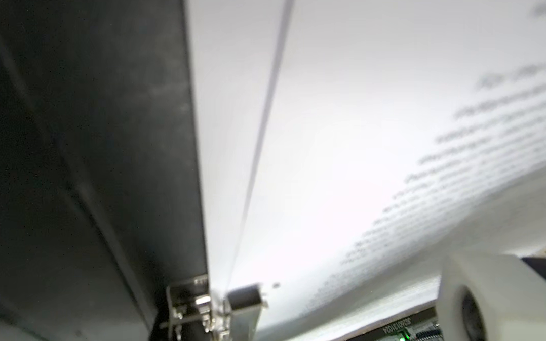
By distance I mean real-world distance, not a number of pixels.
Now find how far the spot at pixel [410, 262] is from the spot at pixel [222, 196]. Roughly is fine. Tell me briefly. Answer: Around 11 centimetres.
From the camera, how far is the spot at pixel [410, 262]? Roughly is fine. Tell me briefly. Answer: Around 16 centimetres.
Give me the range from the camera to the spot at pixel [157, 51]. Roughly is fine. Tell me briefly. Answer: About 4 centimetres from the camera.
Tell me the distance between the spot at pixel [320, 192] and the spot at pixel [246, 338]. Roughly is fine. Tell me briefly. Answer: 8 centimetres or so.
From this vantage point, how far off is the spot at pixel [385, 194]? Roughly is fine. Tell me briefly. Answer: Roughly 9 centimetres.
